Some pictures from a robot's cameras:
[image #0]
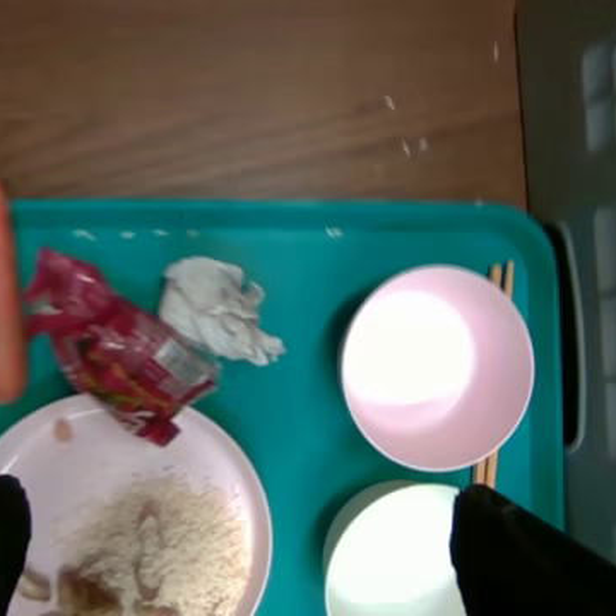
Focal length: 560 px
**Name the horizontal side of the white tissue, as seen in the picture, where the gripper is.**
right

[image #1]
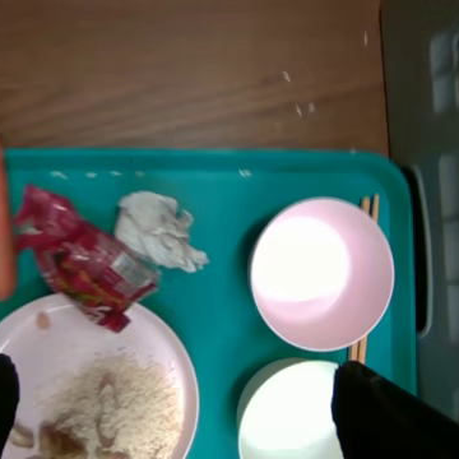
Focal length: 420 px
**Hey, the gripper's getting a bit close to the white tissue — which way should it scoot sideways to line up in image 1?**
left

